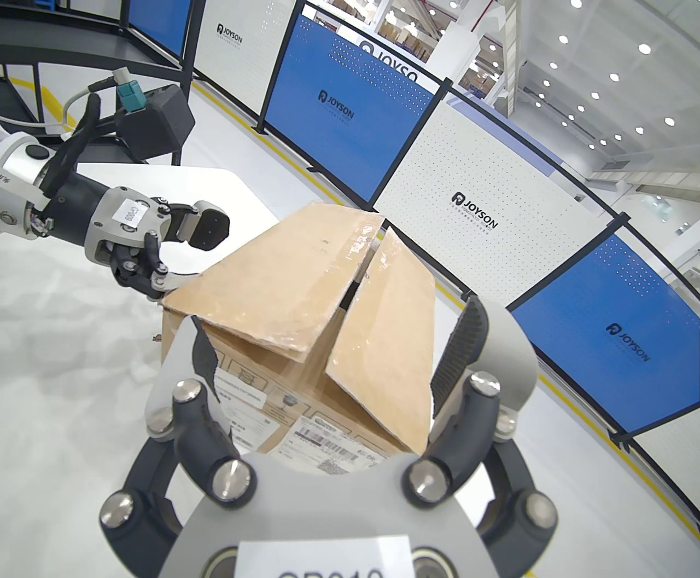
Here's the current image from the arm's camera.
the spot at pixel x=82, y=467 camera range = 24cm
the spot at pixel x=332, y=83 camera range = 207cm
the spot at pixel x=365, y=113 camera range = 206cm
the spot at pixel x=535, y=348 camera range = 212cm
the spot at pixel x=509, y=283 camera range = 206cm
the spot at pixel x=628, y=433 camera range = 193cm
